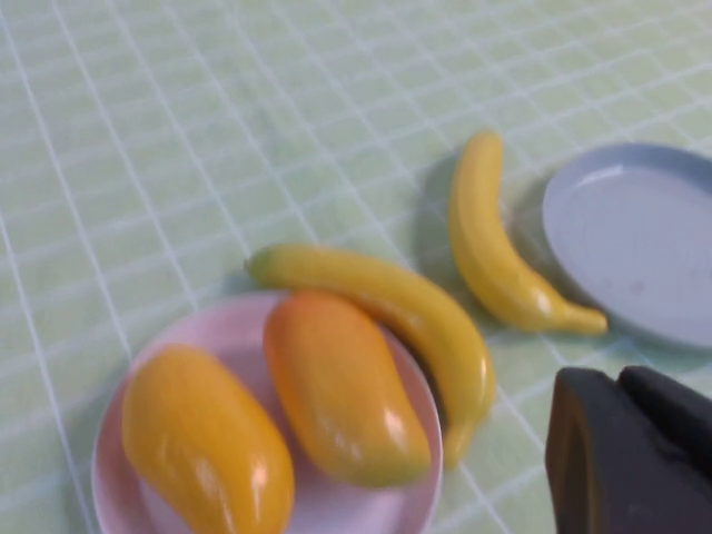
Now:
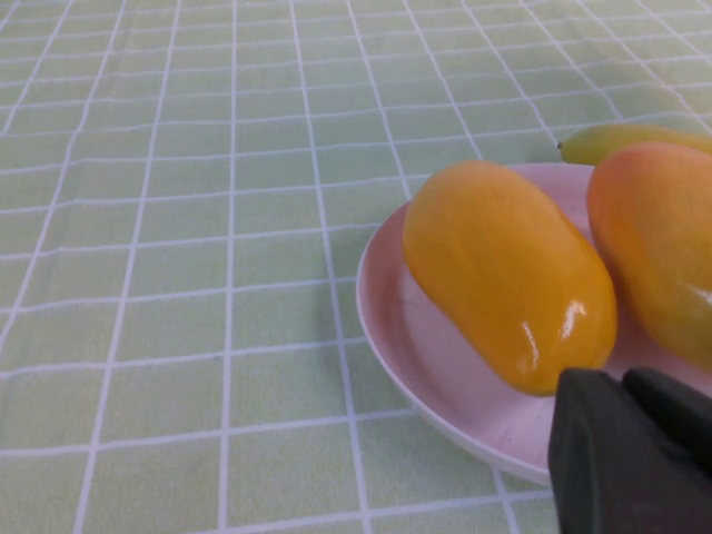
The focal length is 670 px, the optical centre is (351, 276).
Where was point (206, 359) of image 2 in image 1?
out of view
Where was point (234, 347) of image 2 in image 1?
out of view
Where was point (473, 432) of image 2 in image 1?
out of view
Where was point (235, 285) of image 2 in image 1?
out of view
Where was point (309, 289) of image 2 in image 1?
[55, 482]
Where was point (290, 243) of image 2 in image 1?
[27, 434]
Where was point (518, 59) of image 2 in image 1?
[200, 148]
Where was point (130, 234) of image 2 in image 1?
out of view
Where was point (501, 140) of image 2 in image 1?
[197, 257]
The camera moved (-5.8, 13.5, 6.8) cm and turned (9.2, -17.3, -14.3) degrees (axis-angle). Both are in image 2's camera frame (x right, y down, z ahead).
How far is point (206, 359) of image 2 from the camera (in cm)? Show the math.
Match in image 1: out of view, so can't triangulate
Depth ≈ 28.2 cm
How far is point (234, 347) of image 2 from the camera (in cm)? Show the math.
Match in image 1: out of view, so can't triangulate
Depth ≈ 28.6 cm
